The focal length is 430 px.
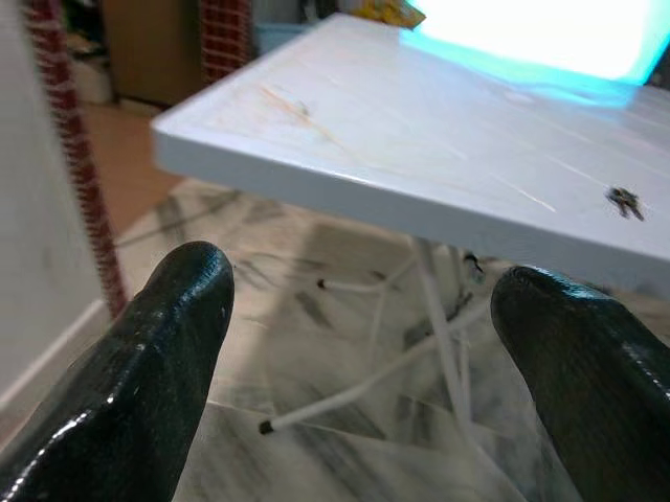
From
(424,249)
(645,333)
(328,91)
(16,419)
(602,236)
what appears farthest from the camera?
(16,419)

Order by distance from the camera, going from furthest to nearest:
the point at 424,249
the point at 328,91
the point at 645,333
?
the point at 424,249, the point at 328,91, the point at 645,333

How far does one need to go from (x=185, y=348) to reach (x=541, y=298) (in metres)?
0.070

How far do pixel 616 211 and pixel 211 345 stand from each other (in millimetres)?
402

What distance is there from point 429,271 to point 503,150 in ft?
0.777

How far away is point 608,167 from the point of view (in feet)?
1.516

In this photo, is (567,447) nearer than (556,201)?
Yes

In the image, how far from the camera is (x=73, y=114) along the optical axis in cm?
78.7

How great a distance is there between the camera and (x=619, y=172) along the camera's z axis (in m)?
0.456

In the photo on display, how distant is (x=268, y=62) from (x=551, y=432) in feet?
1.857

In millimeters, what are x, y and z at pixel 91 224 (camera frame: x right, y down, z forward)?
(-527, -60, 899)

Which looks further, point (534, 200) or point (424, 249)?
point (424, 249)

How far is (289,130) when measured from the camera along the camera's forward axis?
0.402m

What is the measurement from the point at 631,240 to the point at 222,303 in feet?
1.187

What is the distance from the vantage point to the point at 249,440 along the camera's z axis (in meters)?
0.888

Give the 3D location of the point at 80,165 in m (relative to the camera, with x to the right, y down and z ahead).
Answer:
(-0.510, -0.171, 0.831)

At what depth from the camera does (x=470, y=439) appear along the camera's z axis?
828 mm

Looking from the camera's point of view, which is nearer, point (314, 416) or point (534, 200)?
point (534, 200)

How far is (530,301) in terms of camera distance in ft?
0.297

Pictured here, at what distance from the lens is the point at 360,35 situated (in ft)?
2.636

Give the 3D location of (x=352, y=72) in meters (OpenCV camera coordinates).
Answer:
(0.018, -0.249, 0.586)

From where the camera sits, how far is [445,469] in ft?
2.951

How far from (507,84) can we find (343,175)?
0.486 meters
